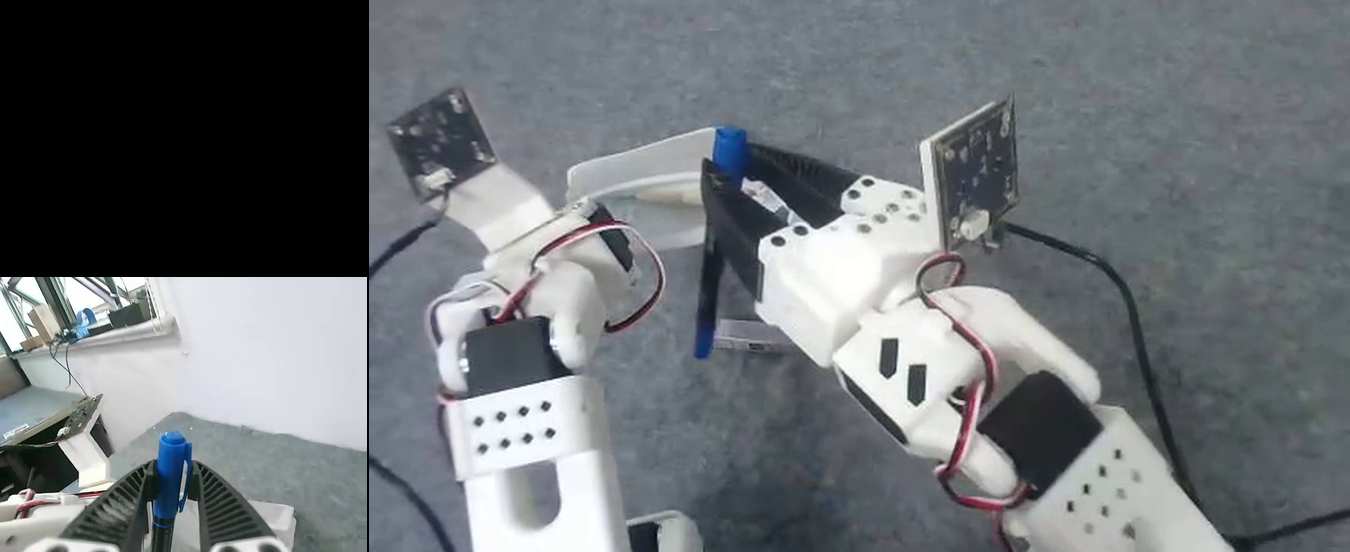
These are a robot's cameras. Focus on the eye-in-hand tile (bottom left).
Q1. depth check: the point at (139, 490) vs the point at (10, 427), which is farther
Reply in plain English.
A1. Farther: the point at (10, 427)

Q2. Please give distance of the point at (10, 427) from the point at (177, 436). Reply in plain English.
A2. Around 1462 millimetres.

Q3. How far into the scene is the point at (239, 333), counting from the camera? Reply in plain English.
A3. About 489 millimetres.

Q4. Between the point at (137, 414) and the point at (177, 436), which is nearer the lens? Reply in plain English.
A4. Closer: the point at (177, 436)

Q5. Let me know the depth of the point at (174, 420). Reply in plain English.
A5. About 702 millimetres.

Q6. Say the depth of the point at (142, 334). Reply in plain English.
A6. I'd say 670 millimetres.

Q7. How far is the point at (239, 333) away from the point at (139, 490)? Reply in plain English.
A7. The distance is about 443 millimetres.

